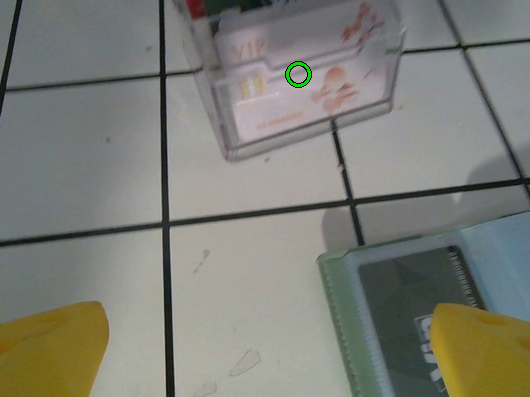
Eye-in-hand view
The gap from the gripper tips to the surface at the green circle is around 126 millimeters.
